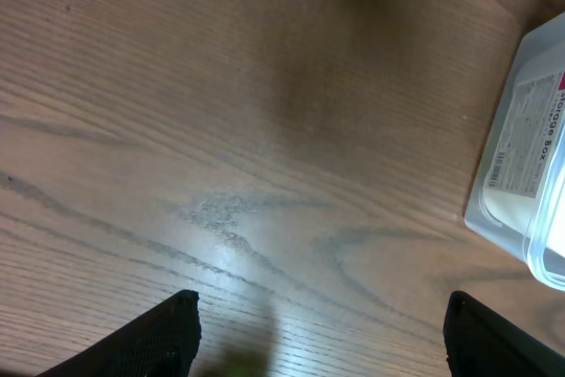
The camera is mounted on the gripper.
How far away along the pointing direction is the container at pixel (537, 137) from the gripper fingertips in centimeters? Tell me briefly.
Still 12.5 cm.
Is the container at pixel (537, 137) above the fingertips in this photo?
Yes.
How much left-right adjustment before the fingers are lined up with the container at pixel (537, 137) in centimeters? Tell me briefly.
12.9 cm to the right.
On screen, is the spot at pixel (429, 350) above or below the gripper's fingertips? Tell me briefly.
In the photo, the spot at pixel (429, 350) is below the gripper's fingertips.
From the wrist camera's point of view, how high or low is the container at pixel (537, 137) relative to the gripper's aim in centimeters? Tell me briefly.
Offset is 1.2 cm up.
